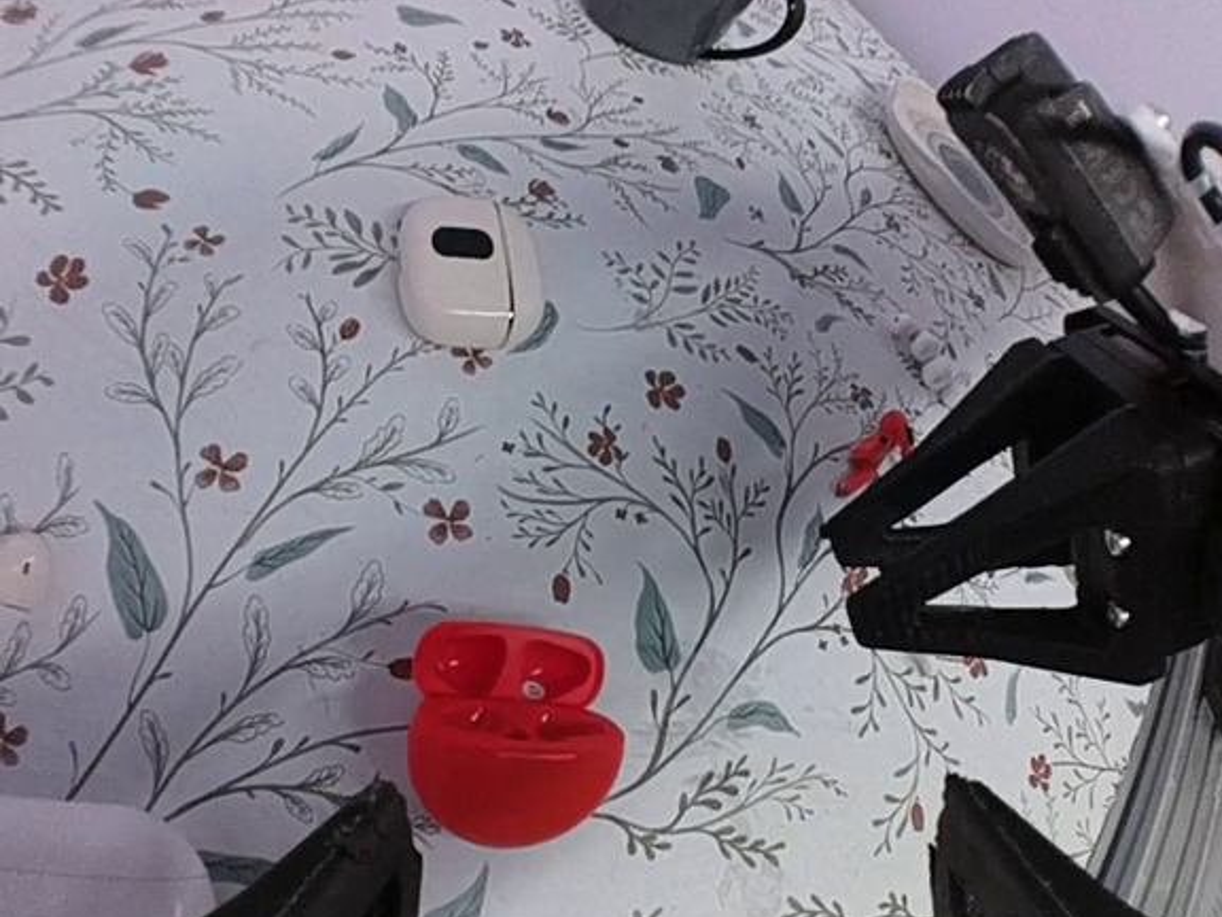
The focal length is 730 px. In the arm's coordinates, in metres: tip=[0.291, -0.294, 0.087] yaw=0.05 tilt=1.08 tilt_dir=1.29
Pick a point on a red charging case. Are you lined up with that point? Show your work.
Red charging case: at (516, 765)
Where the gripper would land if lowered vertically: (520, 831)
Gap right in the image ≈ -0.005 m
Gap up in the image ≈ 0.014 m
Image right, in the arm's axes = (cos(yaw), sin(yaw)) = (cos(0.05), sin(0.05)) = (0.999, 0.050)
Image up, in the arm's axes = (-sin(yaw), cos(yaw)) = (-0.050, 0.999)
Move = gap right × image right + gap up × image up = -0.005 × (0.999, 0.050) + 0.014 × (-0.050, 0.999) = (-0.006, 0.014) m
Target = tip + move = (0.291, -0.294) + (-0.006, 0.014) = (0.285, -0.280) m
Length of the move = √((-0.006)² + 0.014²) = 0.015 m
Lined up (within 0.02 m)? 0.015 < 0.02, so yes
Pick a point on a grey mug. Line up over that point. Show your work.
Grey mug: at (667, 7)
Where the gripper would land if lowered vertically: (520, 831)
Gap right in the image ≈ 0.023 m
Gap up in the image ≈ 0.364 m
Image right, in the arm's axes = (cos(yaw), sin(yaw)) = (cos(0.05), sin(0.05)) = (0.999, 0.050)
Image up, in the arm's axes = (-sin(yaw), cos(yaw)) = (-0.050, 0.999)
Move = gap right × image right + gap up × image up = 0.023 × (0.999, 0.050) + 0.364 × (-0.050, 0.999) = (0.005, 0.365) m
Target = tip + move = (0.291, -0.294) + (0.005, 0.365) = (0.296, 0.071) m
Length of the move = √(0.005² + 0.365²) = 0.365 m
Lined up before moving (within 0.02 m)? 0.365 ≥ 0.02, so no
